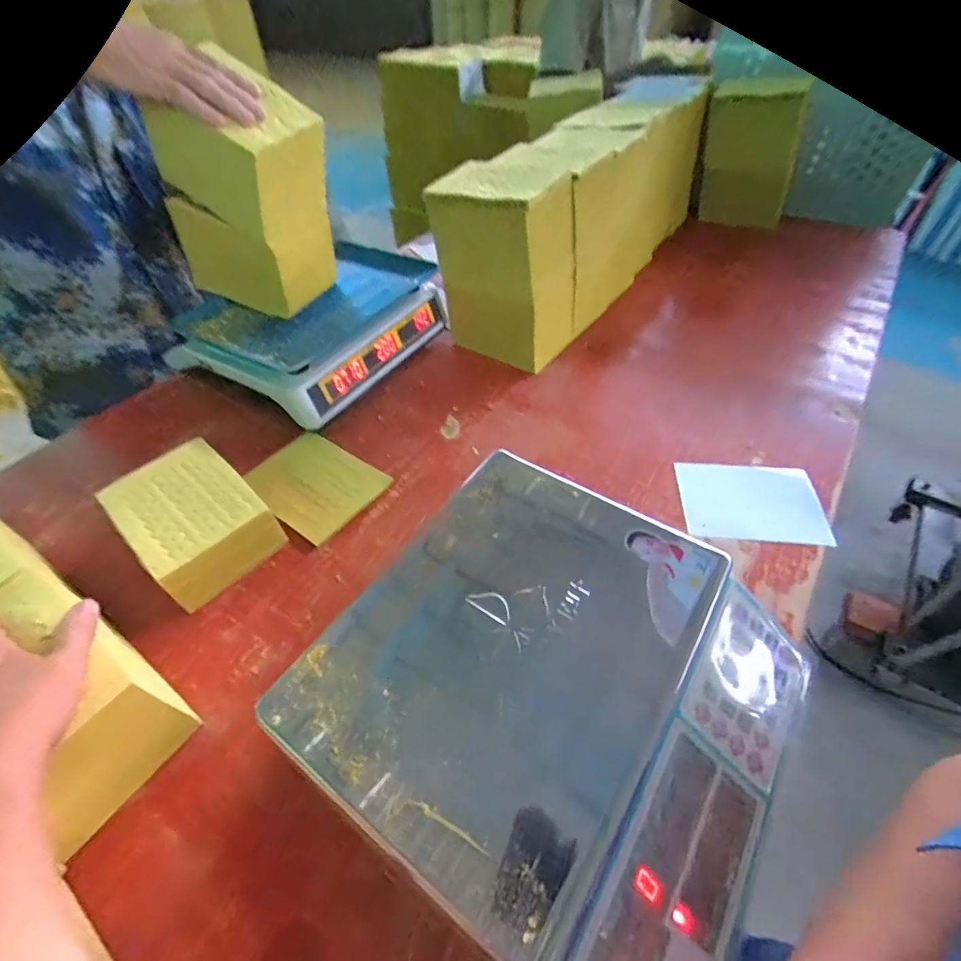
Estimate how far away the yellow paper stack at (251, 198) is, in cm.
60.7
